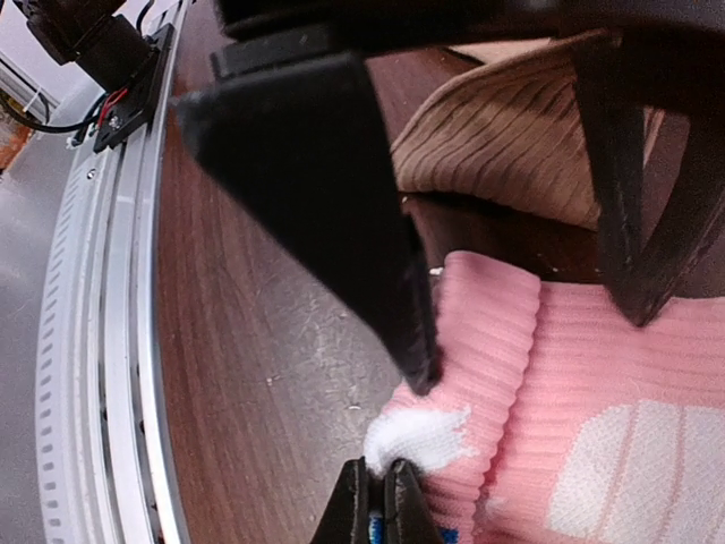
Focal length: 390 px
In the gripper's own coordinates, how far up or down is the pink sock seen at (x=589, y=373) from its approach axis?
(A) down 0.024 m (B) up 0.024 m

(B) up 0.024 m

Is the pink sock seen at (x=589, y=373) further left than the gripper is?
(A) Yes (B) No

(B) No

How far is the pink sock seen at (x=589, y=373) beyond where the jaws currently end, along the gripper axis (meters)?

0.010 m

